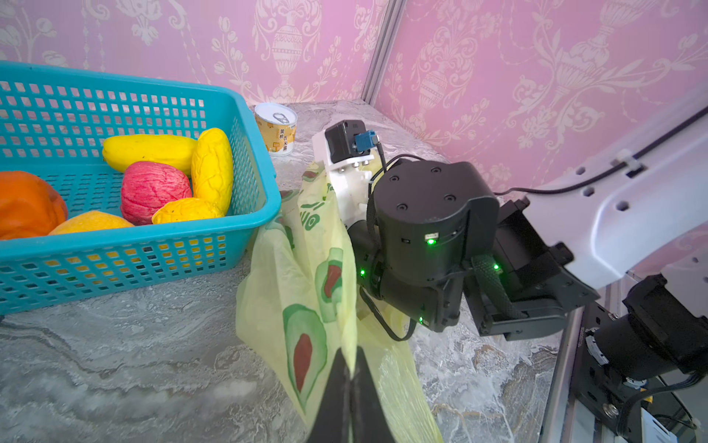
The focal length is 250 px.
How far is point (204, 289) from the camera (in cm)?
26.4
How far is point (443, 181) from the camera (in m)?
0.154
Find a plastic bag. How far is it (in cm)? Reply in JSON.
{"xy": [291, 342], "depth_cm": 13.3}
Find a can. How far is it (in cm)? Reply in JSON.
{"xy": [276, 119], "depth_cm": 44.0}
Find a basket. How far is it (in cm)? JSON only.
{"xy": [62, 108], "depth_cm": 29.0}
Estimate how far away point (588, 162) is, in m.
0.167
